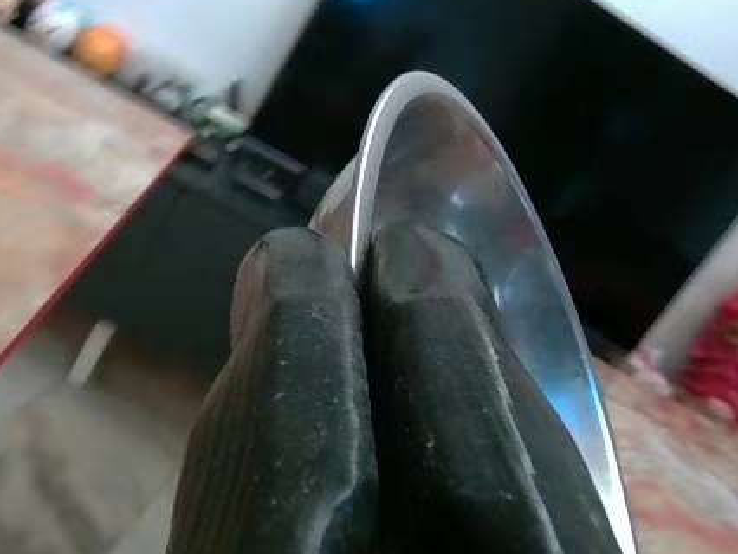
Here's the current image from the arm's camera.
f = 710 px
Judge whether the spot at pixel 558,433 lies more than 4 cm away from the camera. yes
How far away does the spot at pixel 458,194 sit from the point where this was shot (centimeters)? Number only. 21.4
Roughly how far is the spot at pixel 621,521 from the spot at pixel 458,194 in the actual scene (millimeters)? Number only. 108
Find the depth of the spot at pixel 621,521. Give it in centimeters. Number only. 21.7
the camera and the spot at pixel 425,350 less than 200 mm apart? yes
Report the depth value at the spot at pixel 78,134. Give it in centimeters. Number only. 66.8
